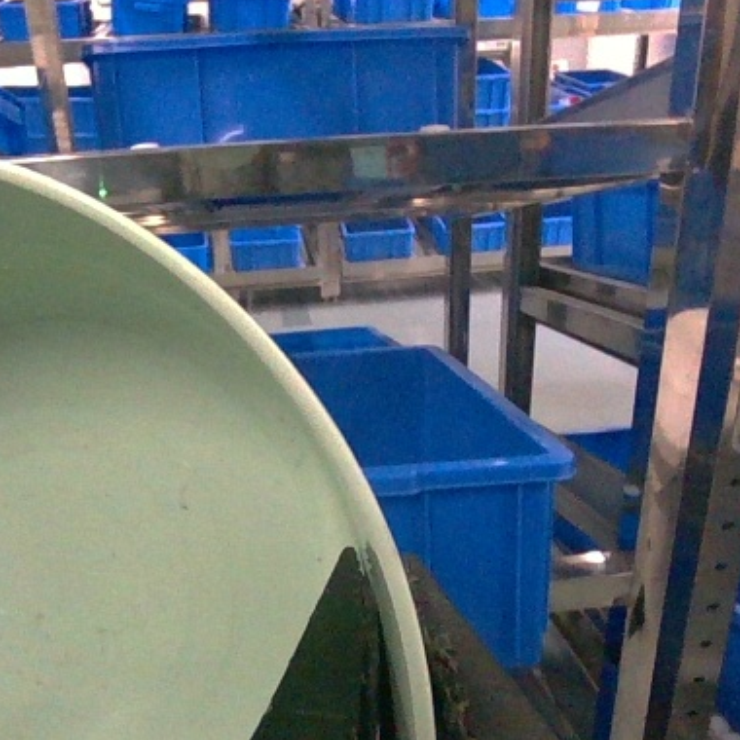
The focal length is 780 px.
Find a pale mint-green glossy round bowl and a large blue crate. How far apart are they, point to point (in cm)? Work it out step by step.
Pale mint-green glossy round bowl: pixel (16, 509), depth ≈ 12.1 cm
Large blue crate: pixel (341, 80), depth ≈ 98.0 cm
Gap in the image plane ≈ 42.7 cm
Depth gap = 98.0 − 12.1 = 85.9 cm
Total distance = √(gap in the image plane² + depth gap²) = √(42.7² + 85.9²) = 95.9 cm
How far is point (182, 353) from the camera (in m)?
0.10
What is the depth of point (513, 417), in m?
0.69
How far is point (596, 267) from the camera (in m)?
1.36
